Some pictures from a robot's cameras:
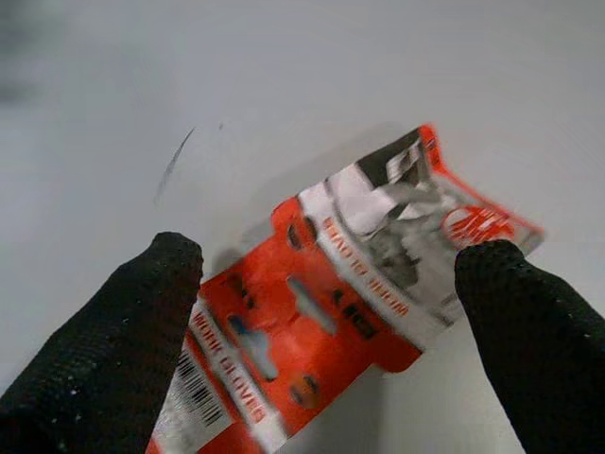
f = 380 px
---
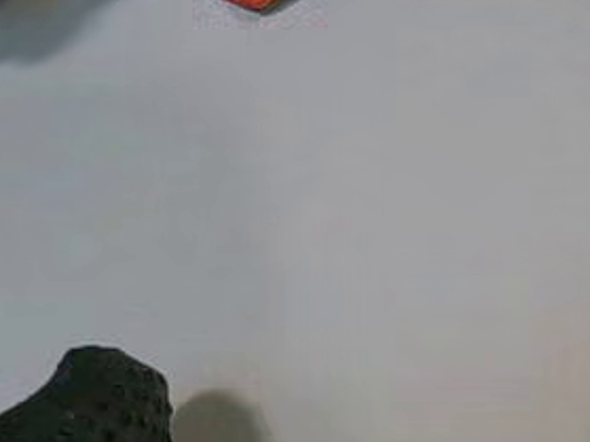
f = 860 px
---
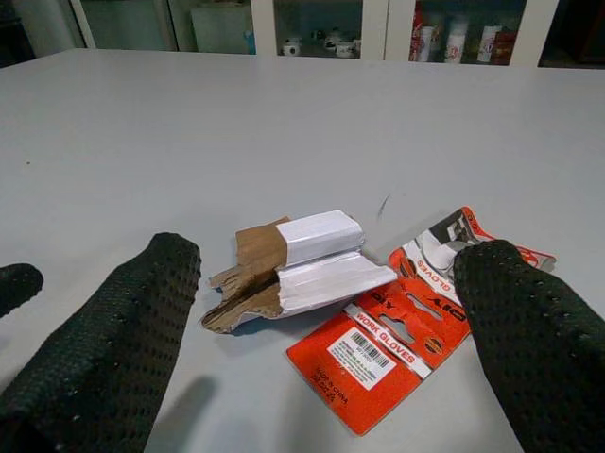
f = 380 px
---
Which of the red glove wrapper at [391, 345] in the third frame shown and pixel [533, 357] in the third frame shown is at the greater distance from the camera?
Comparing the red glove wrapper at [391, 345] in the third frame shown with pixel [533, 357] in the third frame shown, the object at greater depth is the red glove wrapper at [391, 345] in the third frame shown.
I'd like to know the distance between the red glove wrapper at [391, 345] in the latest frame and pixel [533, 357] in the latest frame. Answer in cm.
Measured in 3D, the distance from the red glove wrapper at [391, 345] in the latest frame to pixel [533, 357] in the latest frame is 13.1 centimeters.
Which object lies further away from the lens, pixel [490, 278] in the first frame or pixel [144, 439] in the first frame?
Depth comparison of pixel [490, 278] in the first frame and pixel [144, 439] in the first frame: the farther is pixel [490, 278] in the first frame.
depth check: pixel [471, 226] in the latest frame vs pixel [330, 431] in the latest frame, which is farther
Comparing how far pixel [471, 226] in the latest frame and pixel [330, 431] in the latest frame are from the camera, the farther is pixel [471, 226] in the latest frame.
